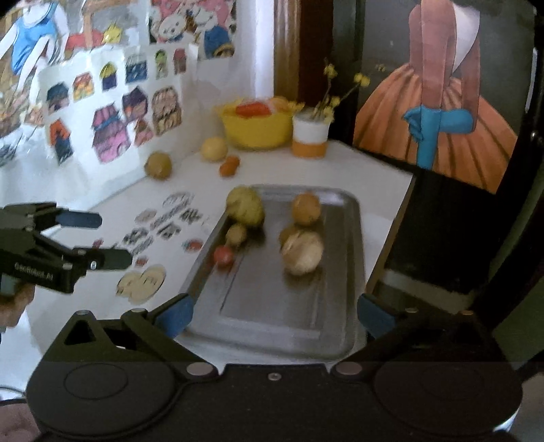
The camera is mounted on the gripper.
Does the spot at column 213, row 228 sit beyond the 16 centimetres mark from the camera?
Yes

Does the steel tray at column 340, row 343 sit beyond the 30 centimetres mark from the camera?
No

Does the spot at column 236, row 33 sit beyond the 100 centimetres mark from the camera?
No

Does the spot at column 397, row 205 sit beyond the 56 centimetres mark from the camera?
No

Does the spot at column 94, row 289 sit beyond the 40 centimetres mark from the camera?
No

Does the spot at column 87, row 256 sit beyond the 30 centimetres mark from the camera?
No

